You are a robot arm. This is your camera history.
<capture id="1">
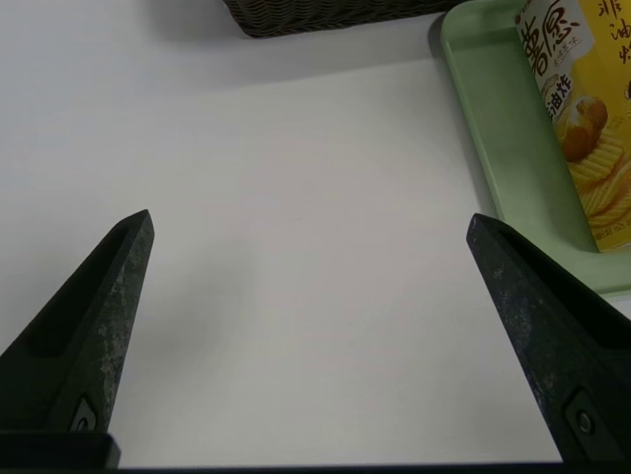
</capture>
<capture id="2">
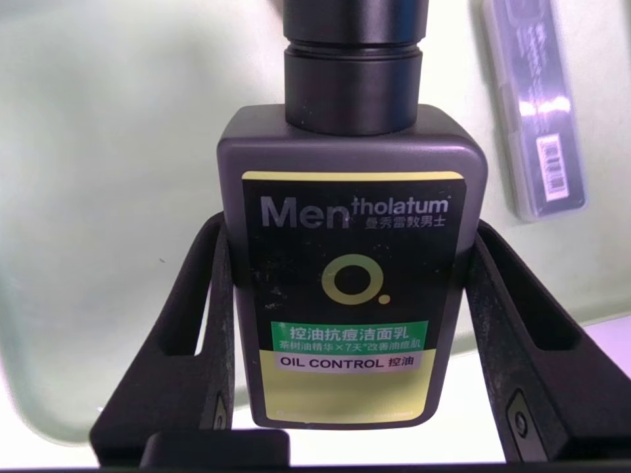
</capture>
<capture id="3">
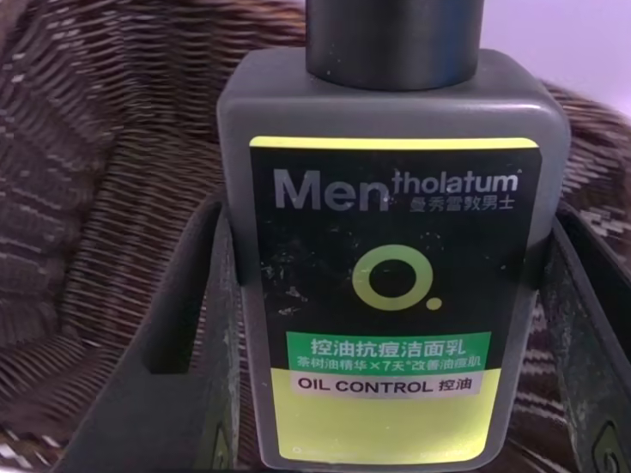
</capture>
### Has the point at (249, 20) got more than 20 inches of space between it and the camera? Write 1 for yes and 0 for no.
0

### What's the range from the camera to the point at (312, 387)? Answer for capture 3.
5.3 inches

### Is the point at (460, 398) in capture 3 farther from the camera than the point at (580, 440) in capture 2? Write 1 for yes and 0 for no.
1

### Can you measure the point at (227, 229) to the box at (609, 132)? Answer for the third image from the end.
10.6 inches

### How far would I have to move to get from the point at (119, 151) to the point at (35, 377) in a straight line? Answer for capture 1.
12.5 inches

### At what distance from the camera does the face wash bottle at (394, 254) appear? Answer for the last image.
4.5 inches

